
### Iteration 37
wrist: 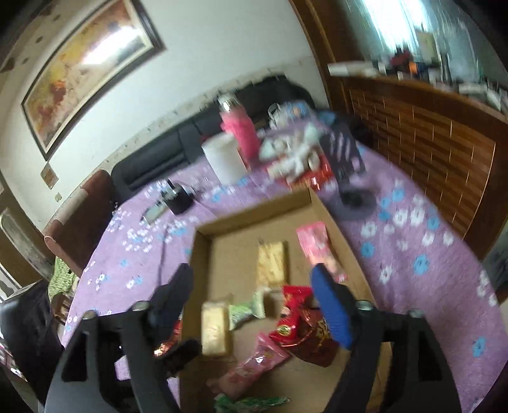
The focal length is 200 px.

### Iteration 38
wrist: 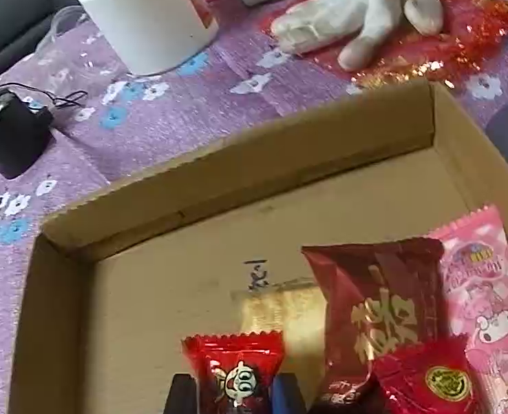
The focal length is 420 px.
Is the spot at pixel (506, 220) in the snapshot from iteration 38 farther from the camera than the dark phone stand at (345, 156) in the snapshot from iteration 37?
No.
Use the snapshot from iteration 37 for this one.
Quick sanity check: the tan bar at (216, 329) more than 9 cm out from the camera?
Yes.
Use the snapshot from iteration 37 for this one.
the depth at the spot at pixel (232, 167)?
44.4 cm.
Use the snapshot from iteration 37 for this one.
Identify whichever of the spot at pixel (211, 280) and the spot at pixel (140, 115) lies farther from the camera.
The spot at pixel (140, 115).
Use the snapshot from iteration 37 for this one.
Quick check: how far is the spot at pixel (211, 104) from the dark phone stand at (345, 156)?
147.3 cm.
